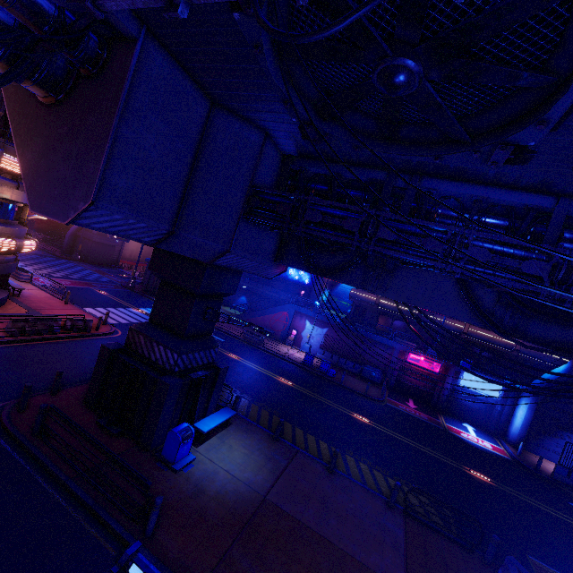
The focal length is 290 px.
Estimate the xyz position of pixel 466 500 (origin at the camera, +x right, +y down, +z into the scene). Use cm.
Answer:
(922, 1096, 1471)

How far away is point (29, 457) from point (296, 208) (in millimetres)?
11979

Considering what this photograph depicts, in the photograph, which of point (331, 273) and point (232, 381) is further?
point (232, 381)

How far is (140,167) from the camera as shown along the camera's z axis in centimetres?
816

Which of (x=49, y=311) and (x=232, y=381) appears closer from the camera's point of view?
(x=232, y=381)

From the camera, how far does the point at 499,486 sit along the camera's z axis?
1722 cm

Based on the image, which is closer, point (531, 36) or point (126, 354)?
point (531, 36)

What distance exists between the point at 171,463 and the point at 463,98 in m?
13.4

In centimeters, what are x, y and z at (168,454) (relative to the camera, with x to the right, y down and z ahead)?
(-430, 612, 1045)

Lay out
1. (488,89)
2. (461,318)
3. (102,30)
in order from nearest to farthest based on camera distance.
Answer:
(488,89) < (102,30) < (461,318)

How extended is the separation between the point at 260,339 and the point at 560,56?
27901 millimetres

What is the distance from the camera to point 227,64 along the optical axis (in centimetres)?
752

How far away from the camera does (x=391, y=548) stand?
32.8 feet

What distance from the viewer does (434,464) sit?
57.0 ft

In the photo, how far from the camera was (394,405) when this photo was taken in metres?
25.7

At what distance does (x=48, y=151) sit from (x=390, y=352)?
1218 inches

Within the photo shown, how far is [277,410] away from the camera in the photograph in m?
17.6

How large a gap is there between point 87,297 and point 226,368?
21.4 m

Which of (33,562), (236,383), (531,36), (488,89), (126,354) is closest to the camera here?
(531,36)

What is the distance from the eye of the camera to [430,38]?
408 cm

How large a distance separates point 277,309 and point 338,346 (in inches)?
340

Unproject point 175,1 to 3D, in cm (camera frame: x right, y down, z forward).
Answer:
(-99, -254, 256)

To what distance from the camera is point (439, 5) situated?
3.87 metres
